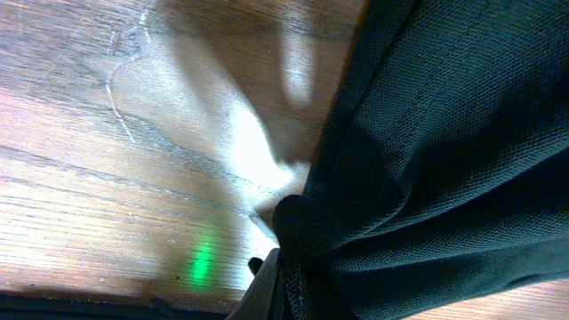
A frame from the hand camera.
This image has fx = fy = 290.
From the viewpoint of this photo, the point at (127, 16) is 6.9 centimeters away.
The z-distance from the camera to the point at (340, 162) is 9.9 centimeters.
From the viewpoint of this photo, the point at (4, 160) is 9.9 centimeters away.
From the viewpoint of this photo, the point at (452, 121) is 8.9 centimeters away.
From the lens, the point at (260, 127) is about 9.3 centimeters away.
The estimated distance from the point at (452, 121) to the point at (45, 55) is 11.6 centimeters.
The point at (500, 41) sits 7.4 centimeters from the camera.
